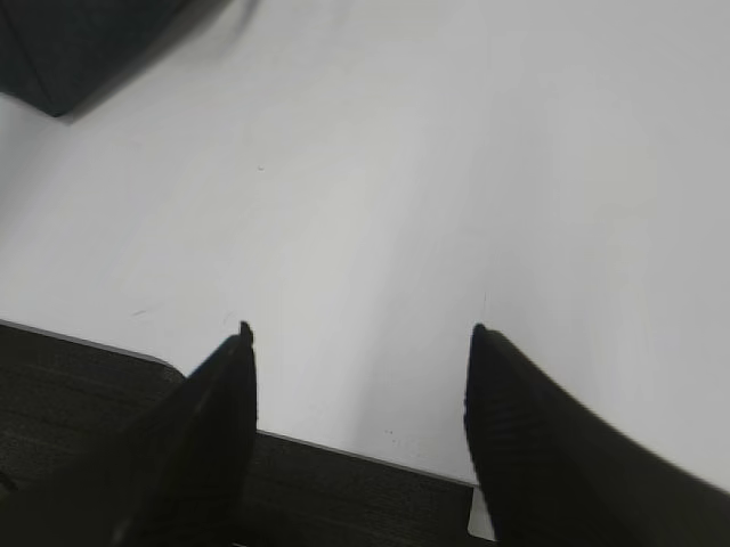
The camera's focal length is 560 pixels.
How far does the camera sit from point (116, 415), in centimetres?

98 centimetres

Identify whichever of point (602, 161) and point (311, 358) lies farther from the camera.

point (602, 161)

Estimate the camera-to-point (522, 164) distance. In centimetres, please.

39 centimetres

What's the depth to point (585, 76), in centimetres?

42 centimetres

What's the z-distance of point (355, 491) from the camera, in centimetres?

93 centimetres

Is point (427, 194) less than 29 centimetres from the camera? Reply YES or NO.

NO

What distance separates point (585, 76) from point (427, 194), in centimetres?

16 centimetres

